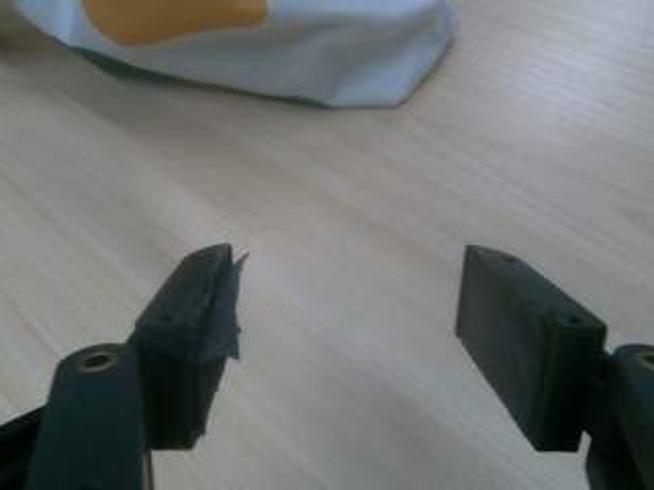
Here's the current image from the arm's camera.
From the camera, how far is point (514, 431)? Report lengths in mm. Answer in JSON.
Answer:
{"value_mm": 137}
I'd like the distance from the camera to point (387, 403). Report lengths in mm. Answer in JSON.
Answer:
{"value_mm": 144}
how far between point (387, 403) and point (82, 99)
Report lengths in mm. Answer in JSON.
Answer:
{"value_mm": 219}
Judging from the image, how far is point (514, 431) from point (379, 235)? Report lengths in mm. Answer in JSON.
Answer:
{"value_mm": 82}
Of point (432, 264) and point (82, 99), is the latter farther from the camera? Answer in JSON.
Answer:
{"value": true}
